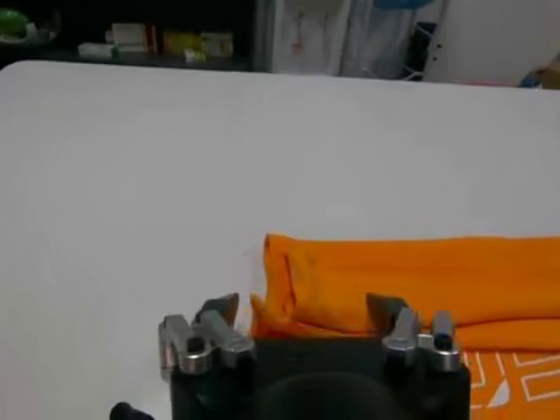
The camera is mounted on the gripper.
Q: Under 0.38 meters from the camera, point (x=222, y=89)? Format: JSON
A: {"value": false}
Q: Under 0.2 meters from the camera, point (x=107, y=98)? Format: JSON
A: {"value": false}
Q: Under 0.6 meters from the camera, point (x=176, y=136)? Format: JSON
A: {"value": true}
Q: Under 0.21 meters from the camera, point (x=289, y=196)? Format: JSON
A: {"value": false}
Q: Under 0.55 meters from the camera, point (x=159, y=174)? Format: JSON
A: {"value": true}
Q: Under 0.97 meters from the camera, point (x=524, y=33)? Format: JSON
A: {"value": false}
